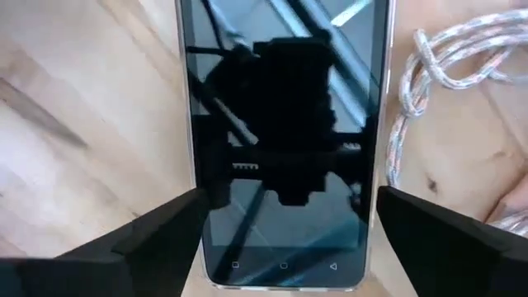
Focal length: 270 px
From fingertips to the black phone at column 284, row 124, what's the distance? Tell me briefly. The distance from the fingertips to the black phone at column 284, row 124 is 31 millimeters.
